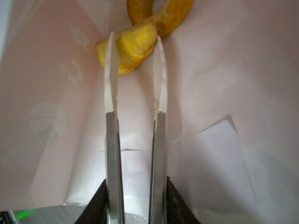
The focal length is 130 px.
I want to know how far the bread chunk near column 136, row 52 is from the camera. In mm, please. Roughly is fine.
Roughly 138 mm.
Quick sanity check: the point at column 160, row 181 more than 50 mm out from the camera? Reply YES or NO.
YES
delta depth the point at column 134, row 45 vs the point at column 115, row 187 (mm)? Roughly is fine.
It's 62 mm deeper.
What is the distance between the camera and the point at column 138, row 49 (mm)? Roughly is fine.
136 mm or so.
